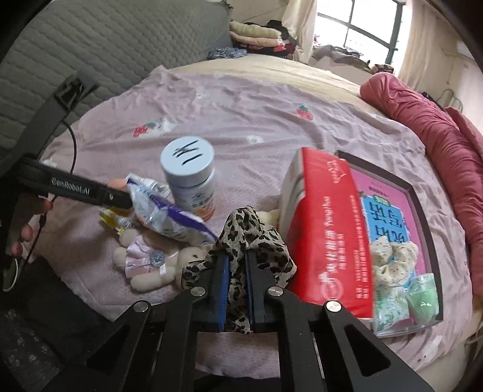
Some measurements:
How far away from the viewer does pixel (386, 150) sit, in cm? 39.5 centimetres or so.
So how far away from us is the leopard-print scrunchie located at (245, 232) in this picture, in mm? It's roughly 118 millimetres from the lens.
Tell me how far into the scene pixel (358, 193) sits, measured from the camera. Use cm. Close to 16.3 centimetres.
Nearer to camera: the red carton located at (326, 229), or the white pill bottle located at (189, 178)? It looks like the red carton is nearer.
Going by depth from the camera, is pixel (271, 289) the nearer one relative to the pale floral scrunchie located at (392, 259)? Yes.
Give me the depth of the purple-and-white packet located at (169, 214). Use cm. I'd say 14.5 centimetres.
